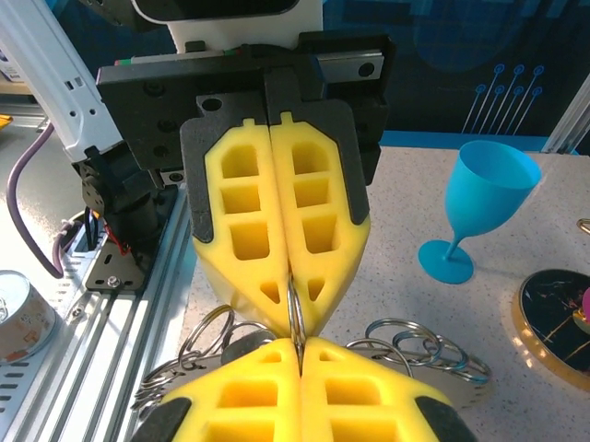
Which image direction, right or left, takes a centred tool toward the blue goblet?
Right.

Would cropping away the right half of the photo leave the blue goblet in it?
No.

